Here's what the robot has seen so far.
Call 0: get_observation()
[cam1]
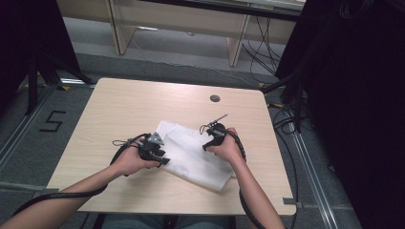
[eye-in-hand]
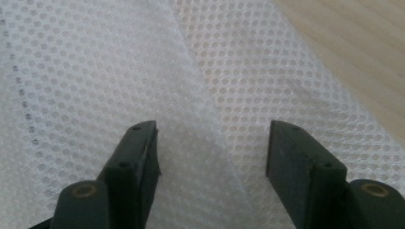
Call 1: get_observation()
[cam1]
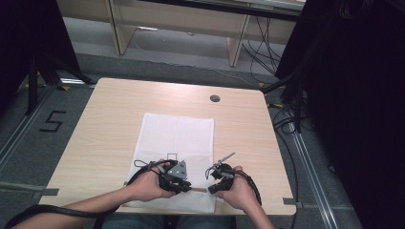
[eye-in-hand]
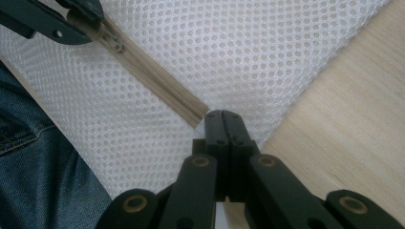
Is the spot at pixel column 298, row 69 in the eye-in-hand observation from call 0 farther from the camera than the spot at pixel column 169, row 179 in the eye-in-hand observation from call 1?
Yep.

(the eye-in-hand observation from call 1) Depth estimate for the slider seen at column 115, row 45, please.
11.9 cm.

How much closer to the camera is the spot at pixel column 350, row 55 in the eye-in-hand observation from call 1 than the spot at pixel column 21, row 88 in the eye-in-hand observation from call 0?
2.3 cm.

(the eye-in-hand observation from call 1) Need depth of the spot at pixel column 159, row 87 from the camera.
11.6 cm.

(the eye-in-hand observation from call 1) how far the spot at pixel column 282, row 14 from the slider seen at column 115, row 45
9.4 cm.

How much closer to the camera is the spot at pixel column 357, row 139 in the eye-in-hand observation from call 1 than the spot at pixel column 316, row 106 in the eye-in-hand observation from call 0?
3.1 cm.

